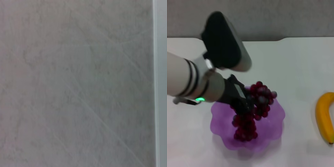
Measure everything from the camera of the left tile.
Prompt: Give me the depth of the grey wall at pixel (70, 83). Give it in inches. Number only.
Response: 19.6

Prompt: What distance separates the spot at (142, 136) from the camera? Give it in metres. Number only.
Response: 0.513

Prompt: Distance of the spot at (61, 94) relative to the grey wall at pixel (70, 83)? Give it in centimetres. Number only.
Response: 3.3

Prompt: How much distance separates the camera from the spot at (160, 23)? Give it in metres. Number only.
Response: 0.515

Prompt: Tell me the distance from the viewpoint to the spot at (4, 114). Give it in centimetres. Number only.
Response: 48.3

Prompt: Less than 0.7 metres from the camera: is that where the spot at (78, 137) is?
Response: Yes.

